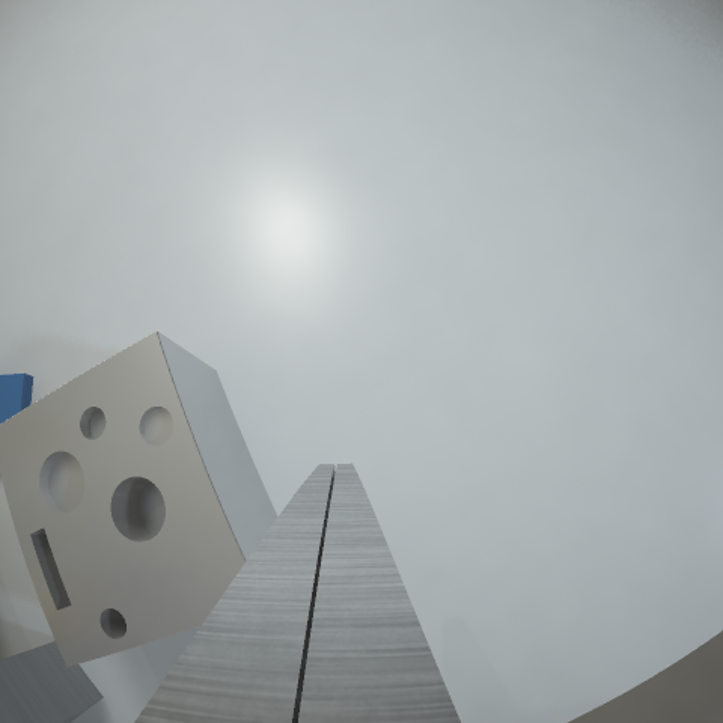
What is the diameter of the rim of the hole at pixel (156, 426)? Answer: Approximately 1.7 cm
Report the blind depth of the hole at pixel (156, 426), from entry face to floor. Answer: Approximately 0.4 cm
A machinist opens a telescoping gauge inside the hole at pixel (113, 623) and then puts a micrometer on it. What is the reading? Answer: Approximately 1.5 cm
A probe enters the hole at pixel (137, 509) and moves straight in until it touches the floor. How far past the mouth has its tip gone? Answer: Approximately 2.3 cm
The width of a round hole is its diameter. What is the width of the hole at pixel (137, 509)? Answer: Approximately 2.9 cm
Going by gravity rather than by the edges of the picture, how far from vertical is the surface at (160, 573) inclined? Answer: Approximately 90°
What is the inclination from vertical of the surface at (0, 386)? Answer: Approximately 90°
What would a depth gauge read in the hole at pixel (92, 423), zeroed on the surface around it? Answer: Approximately 0.8 cm
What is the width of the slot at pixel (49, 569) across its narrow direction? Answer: Approximately 1.1 cm
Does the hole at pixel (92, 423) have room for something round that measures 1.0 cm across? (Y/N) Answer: Y
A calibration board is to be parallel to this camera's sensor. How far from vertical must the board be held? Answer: Approximately 75°
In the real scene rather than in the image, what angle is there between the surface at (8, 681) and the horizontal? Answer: Approximately 90°
